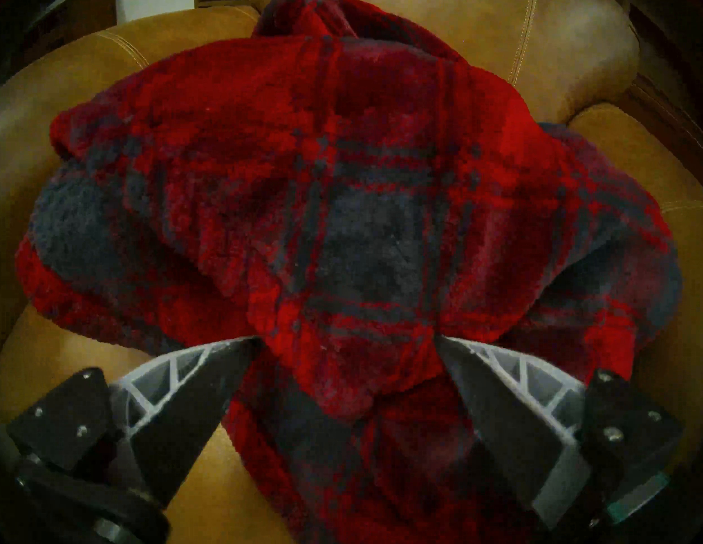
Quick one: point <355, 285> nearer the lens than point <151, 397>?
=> no
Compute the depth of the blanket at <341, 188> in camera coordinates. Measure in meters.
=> 0.087 m.
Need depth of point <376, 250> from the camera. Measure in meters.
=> Estimated at 0.091 m.
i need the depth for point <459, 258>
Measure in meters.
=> Depth: 0.095 m.
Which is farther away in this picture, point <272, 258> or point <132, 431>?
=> It's point <272, 258>.
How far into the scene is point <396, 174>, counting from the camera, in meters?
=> Depth: 0.090 m.
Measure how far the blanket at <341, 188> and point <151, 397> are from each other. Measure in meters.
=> I get 0.083 m.
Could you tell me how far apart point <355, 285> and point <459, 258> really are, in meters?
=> About 0.038 m.
